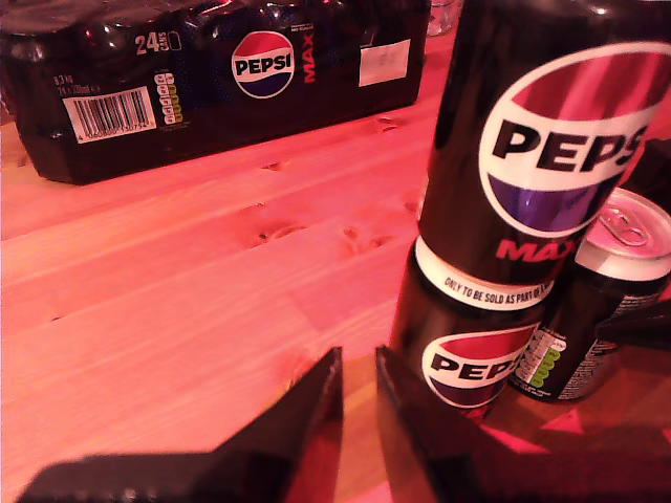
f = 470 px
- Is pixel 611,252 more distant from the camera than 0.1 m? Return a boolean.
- True
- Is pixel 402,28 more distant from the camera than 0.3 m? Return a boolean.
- True
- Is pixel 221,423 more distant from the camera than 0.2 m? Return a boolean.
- True
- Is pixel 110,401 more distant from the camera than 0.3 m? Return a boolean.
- False
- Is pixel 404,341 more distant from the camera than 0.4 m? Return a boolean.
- False
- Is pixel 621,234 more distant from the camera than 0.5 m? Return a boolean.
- False
